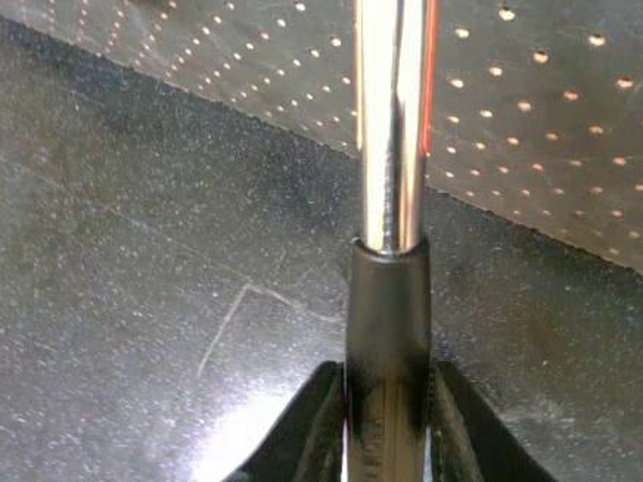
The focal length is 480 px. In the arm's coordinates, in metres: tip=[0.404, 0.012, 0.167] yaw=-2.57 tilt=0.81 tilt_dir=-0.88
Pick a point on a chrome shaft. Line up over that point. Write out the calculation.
Chrome shaft: pixel (391, 99)
Spot straight below the gripper: (386, 369)
Offset right in the image ≈ 0.006 m
Offset up in the image ≈ 0.035 m
Image right, in the arm's axes = (cos(yaw), sin(yaw)) = (cos(-2.57), sin(-2.57)) = (-0.841, -0.541)
Image up, in the arm's axes = (-sin(yaw), cos(yaw)) = (0.541, -0.841)
Move = offset right * image right + offset up * image up = 0.006 * (-0.841, -0.541) + 0.035 * (0.541, -0.841) = (0.014, -0.033) m
New position = tip + move = (0.404, 0.012) + (0.014, -0.033) = (0.418, -0.021) m
Distance to move = sqrt(0.014^2 + (-0.033)^2) = 0.036 m
Lined up already (within 0.02 m)? 0.036 >= 0.02, so no
